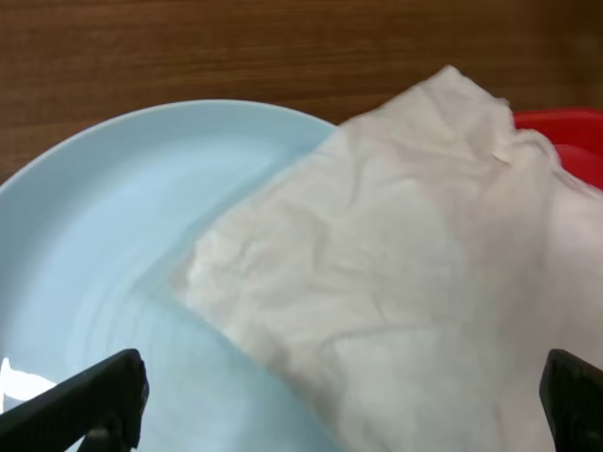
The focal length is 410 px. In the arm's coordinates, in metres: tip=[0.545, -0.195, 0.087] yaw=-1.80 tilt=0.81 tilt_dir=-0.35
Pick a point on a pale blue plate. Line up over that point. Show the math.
Pale blue plate: at (83, 276)
Spot straight below the gripper: (326, 372)
Error right in the picture: about -0.090 m
Error up in the picture: about 0.031 m
Picture right, in the arm's axes = (cos(yaw), sin(yaw)) = (cos(-1.80), sin(-1.80)) = (-0.227, -0.974)
Picture up, in the arm's axes = (-sin(yaw), cos(yaw)) = (0.974, -0.227)
Move = error right * picture right + error up * picture up = -0.090 * (-0.227, -0.974) + 0.031 * (0.974, -0.227) = (0.051, 0.081) m
New position = tip + move = (0.545, -0.195) + (0.051, 0.081) = (0.596, -0.114) m
Length of the move = sqrt(0.051^2 + 0.081^2) = 0.096 m
Lined up before the move (within 0.02 m)? 0.096 >= 0.02, so no
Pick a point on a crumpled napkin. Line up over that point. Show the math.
Crumpled napkin: at (449, 276)
Spot straight below the gripper: (326, 372)
Error right in the picture: about 0.046 m
Error up in the picture: about 0.035 m
Picture right, in the arm's axes = (cos(yaw), sin(yaw)) = (cos(-1.80), sin(-1.80)) = (-0.227, -0.974)
Picture up, in the arm's axes = (-sin(yaw), cos(yaw)) = (0.974, -0.227)
Move = error right * picture right + error up * picture up = 0.046 * (-0.227, -0.974) + 0.035 * (0.974, -0.227) = (0.024, -0.053) m
New position = tip + move = (0.545, -0.195) + (0.024, -0.053) = (0.569, -0.248) m
Length of the move = sqrt(0.024^2 + (-0.053)^2) = 0.058 m
Lined up before the move (within 0.02 m)? 0.058 >= 0.02, so no
